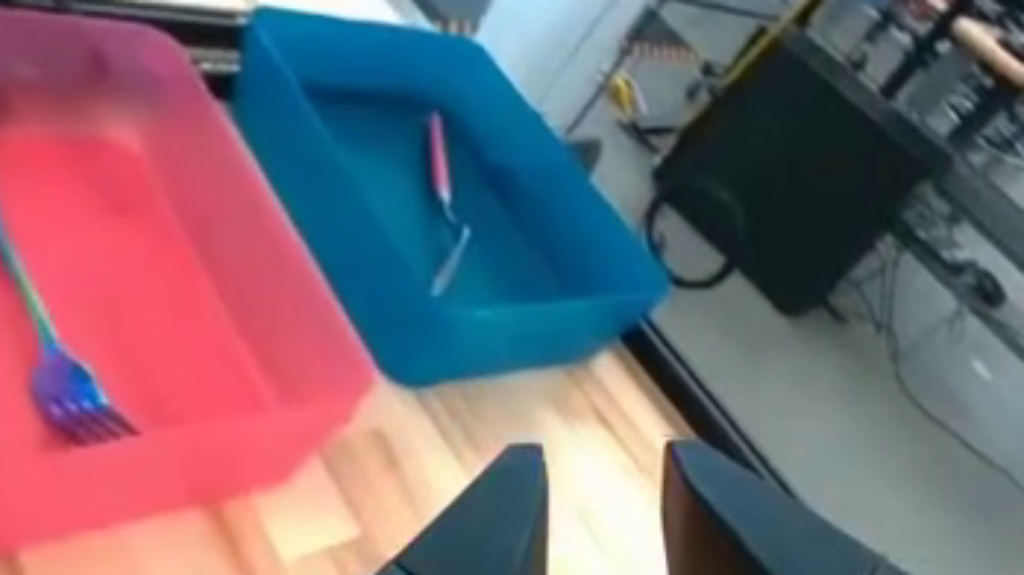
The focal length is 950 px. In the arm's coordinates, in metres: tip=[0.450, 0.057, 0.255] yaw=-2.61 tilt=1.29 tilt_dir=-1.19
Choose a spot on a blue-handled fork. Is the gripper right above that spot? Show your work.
Blue-handled fork: pixel (66, 385)
Where the gripper would land: below the image
Error right in the image ≈ -0.097 m
Error up in the image ≈ 0.212 m
Image right, in the arm's axes = (cos(yaw), sin(yaw)) = (cos(-2.61), sin(-2.61)) = (-0.862, -0.507)
Image up, in the arm's axes = (-sin(yaw), cos(yaw)) = (0.507, -0.862)
Move = error right · image right + error up · image up = -0.097 · (-0.862, -0.507) + 0.212 · (0.507, -0.862) = (0.191, -0.134) m
New position = tip + move = (0.450, 0.057) + (0.191, -0.134) = (0.641, -0.077) m
Length of the move = √(0.191² + (-0.134)²) = 0.233 m
Lined up (within 0.02 m)? 0.233 ≥ 0.02, so no
